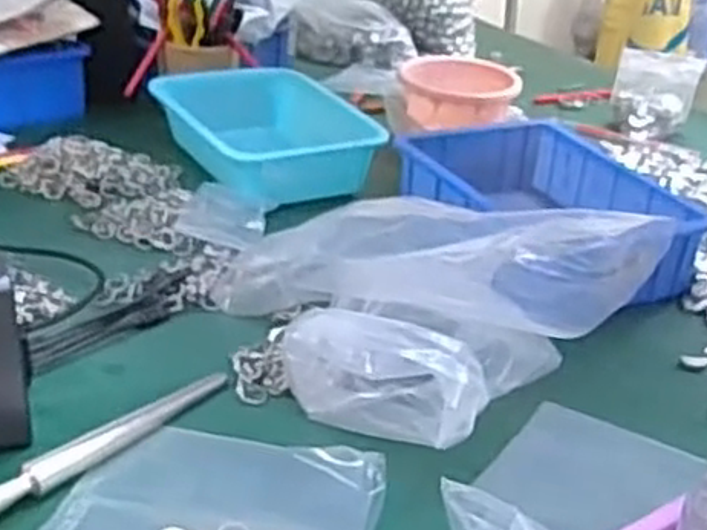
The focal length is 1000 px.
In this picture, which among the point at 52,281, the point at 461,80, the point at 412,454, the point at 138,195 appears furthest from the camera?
the point at 461,80

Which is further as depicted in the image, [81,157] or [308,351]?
[81,157]

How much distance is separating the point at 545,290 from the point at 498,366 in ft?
0.320

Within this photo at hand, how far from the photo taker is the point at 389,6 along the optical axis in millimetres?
1571

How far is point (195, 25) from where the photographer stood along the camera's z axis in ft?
4.226

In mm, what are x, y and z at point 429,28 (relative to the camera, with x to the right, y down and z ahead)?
(120, -357, 1579)

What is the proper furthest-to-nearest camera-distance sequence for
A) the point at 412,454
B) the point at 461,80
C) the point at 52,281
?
the point at 461,80 > the point at 52,281 > the point at 412,454

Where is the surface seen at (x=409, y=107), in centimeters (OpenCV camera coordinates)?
(7.2, -19.0, 126.4)

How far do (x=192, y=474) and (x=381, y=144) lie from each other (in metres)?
0.510

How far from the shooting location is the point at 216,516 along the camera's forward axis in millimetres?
651

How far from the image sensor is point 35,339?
82.5 cm

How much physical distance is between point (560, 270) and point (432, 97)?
514 millimetres

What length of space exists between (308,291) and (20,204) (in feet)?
1.271

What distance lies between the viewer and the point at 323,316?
2.390 feet

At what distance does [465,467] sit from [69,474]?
0.276 meters

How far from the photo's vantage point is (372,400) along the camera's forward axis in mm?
748

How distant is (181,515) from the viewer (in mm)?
654

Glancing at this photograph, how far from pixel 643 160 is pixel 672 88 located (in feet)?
0.555

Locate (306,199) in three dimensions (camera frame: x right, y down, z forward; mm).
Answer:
(-47, -66, 1077)

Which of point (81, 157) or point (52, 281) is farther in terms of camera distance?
point (81, 157)

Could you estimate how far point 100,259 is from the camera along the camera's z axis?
3.150 feet

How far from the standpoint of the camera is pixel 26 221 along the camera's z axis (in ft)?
3.411

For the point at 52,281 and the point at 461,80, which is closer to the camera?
the point at 52,281
